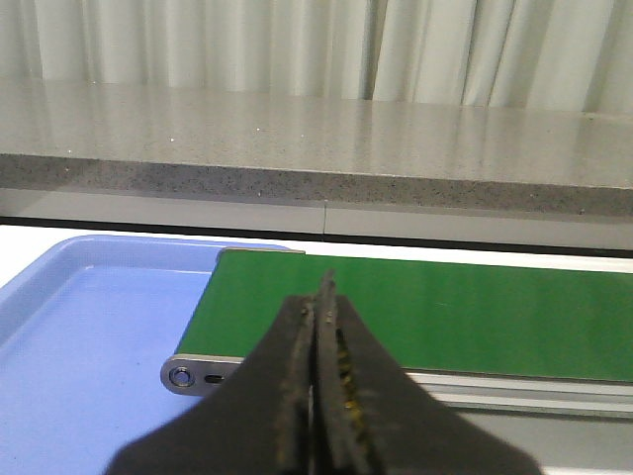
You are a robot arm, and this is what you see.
> How much farther away does the point at <606, 221> sit than the point at <560, 334>?
27.6cm
> How much farther away does the point at <75, 81> sit than the point at <332, 263>?
57.6cm
> How much farther away does the point at <315, 168> sit than the point at <42, 356>?
20.4cm
> What distance is the point at <27, 347> from the camera at?
40.8cm
> Taking depth into account, what's the distance between the point at <315, 168> and the point at <75, 81>?
68.0cm
> Any idea how far the point at <606, 221> is from the point at <42, 356>?
64.8cm
